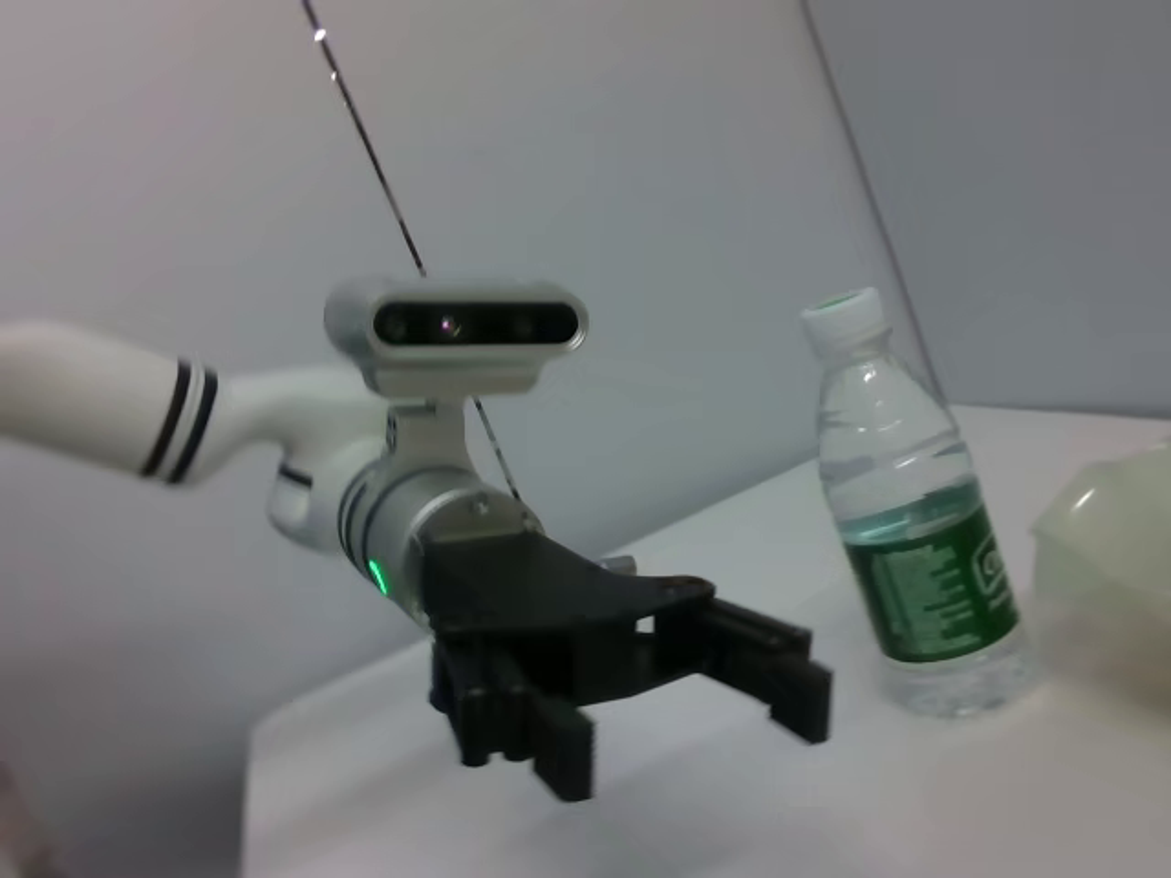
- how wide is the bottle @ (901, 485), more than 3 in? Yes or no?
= No
